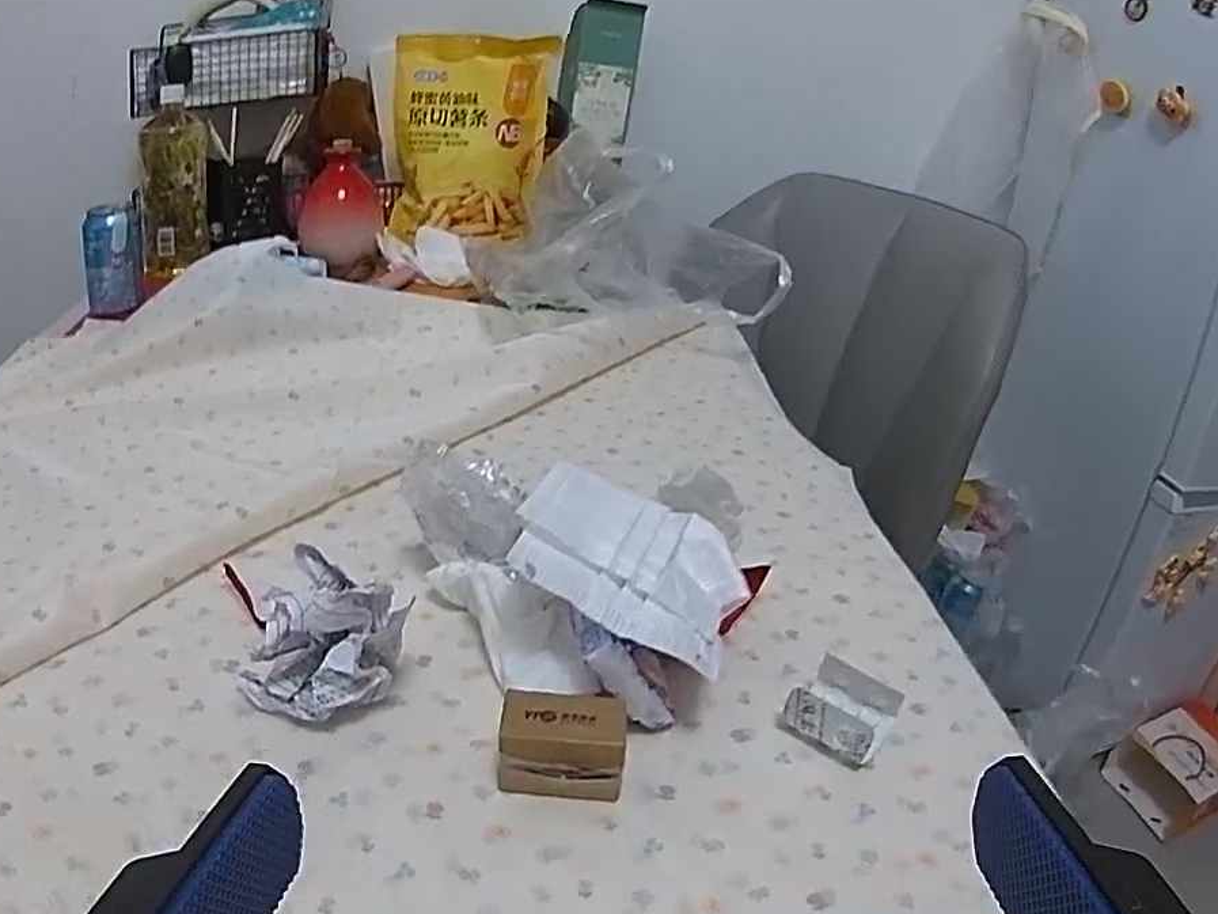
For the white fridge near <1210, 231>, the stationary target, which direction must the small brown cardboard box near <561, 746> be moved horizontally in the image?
Right.
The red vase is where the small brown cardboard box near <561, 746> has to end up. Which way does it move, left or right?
Left.
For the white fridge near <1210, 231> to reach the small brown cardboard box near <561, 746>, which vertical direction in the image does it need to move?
Down.
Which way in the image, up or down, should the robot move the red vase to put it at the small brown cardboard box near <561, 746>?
Down.
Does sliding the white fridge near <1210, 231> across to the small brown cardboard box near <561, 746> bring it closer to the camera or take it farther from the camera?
Closer.
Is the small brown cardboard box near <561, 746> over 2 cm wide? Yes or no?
Yes.
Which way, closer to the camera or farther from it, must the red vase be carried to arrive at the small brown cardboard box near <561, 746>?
Closer.
